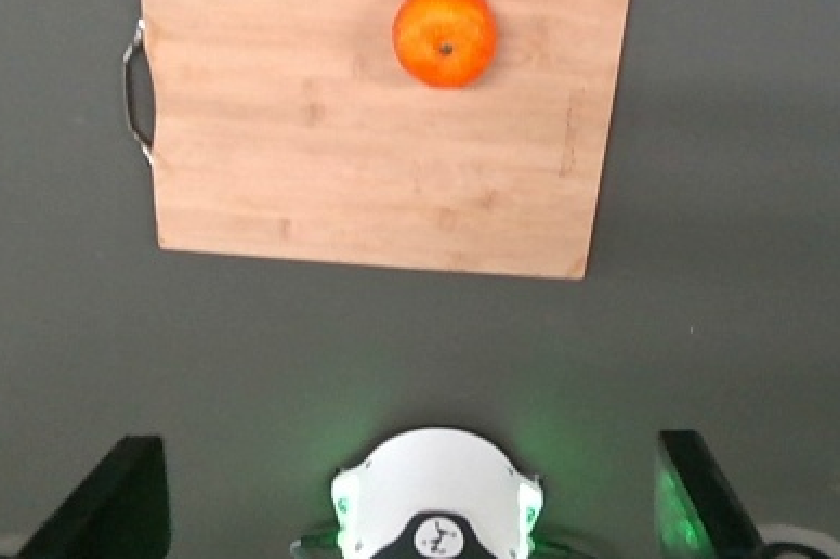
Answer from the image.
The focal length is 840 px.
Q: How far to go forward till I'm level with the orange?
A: 367 mm
